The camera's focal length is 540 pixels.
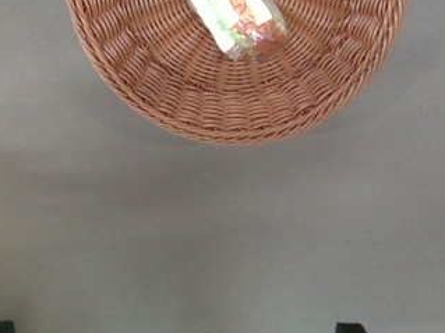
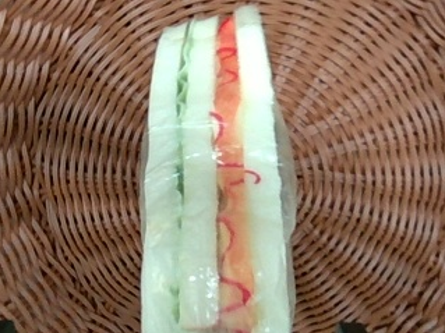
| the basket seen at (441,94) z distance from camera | 0.263 m. |
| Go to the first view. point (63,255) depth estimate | 0.639 m. |
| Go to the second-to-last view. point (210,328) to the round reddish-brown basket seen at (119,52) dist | 0.358 m. |
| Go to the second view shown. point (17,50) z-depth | 0.249 m. |
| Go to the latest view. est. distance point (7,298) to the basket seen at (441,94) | 0.235 m. |
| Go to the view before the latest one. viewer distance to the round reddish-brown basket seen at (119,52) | 0.506 m. |
